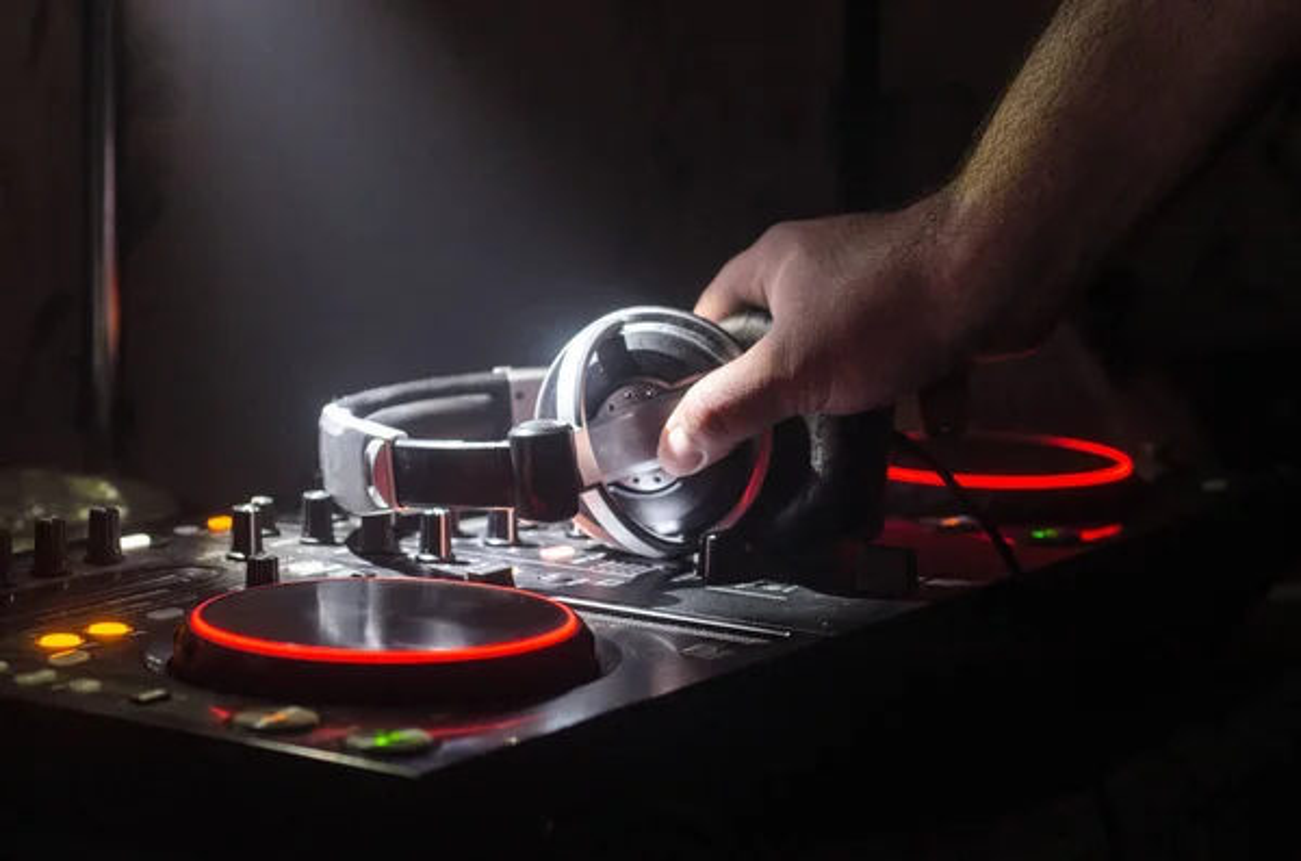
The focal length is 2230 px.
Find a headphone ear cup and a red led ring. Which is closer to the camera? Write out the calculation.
Headphone ear cup: at (816, 471), depth ≈ 88.6 cm
Red led ring: at (384, 656), depth ≈ 67.5 cm
Comparison: 67.5 < 88.6
Closer: red led ring
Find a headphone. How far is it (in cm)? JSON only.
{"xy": [606, 445], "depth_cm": 85.4}
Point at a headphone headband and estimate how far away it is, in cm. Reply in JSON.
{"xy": [475, 447], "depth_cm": 81.2}
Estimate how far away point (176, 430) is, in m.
1.057
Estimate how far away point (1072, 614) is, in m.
0.892
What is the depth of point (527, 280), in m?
1.228
